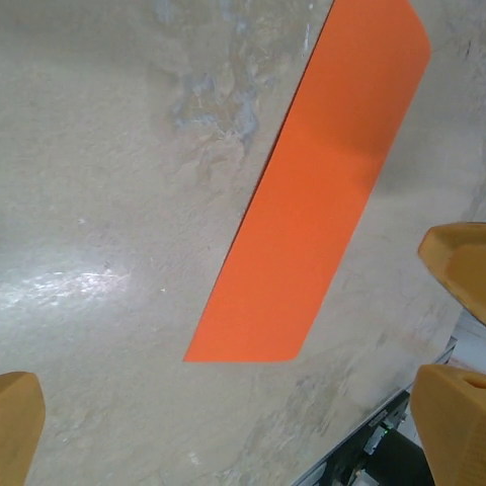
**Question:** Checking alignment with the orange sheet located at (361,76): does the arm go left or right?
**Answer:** Right

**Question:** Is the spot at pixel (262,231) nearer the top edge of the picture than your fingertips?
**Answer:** Yes

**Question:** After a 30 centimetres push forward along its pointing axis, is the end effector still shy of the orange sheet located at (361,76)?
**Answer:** No

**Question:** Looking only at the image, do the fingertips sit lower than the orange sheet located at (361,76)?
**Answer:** Yes

